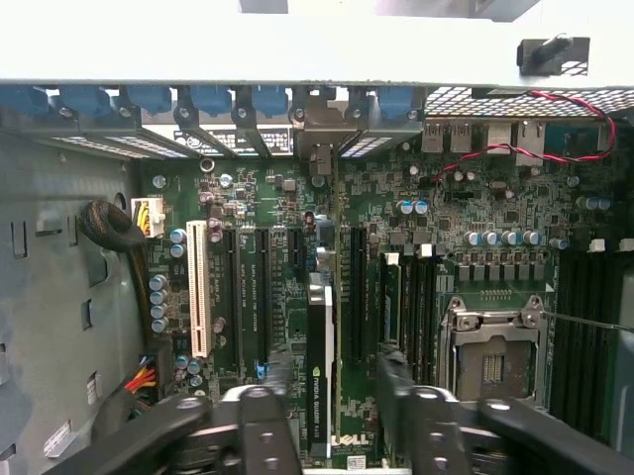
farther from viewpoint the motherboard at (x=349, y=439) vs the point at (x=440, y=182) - The motherboard at (x=349, y=439)
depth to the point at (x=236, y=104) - 138 millimeters
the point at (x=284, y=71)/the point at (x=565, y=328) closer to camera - The point at (x=284, y=71)
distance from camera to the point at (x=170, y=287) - 252 millimeters
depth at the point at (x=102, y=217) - 186 millimeters
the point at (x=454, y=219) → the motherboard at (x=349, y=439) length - 169 millimeters
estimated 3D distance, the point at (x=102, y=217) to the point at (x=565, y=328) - 296 millimeters
